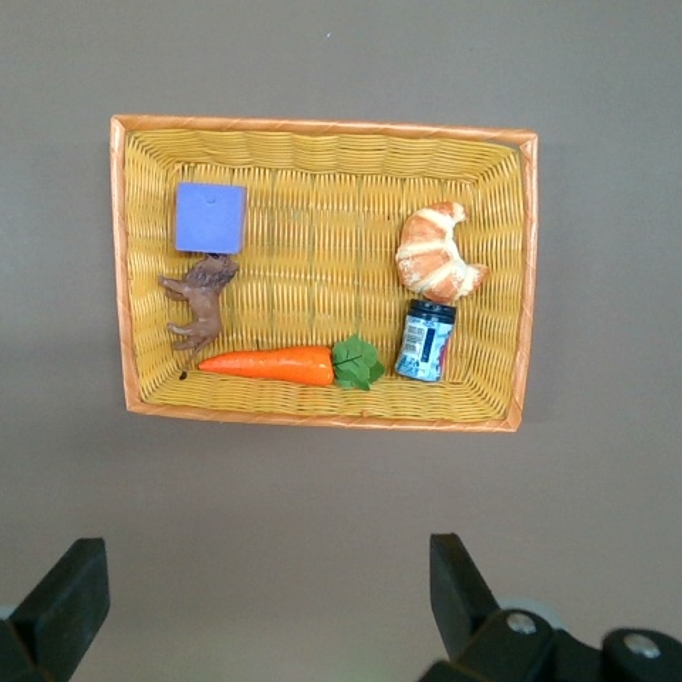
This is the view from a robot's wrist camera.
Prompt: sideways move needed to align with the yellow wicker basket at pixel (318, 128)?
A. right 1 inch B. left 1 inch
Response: A. right 1 inch

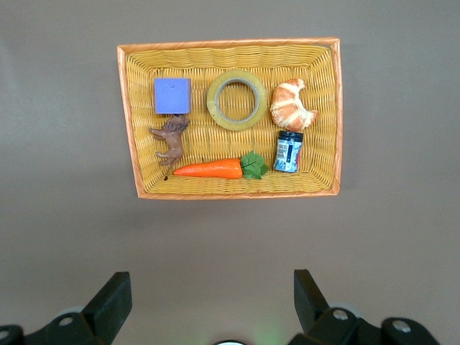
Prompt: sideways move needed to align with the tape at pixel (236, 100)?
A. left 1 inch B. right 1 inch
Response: B. right 1 inch

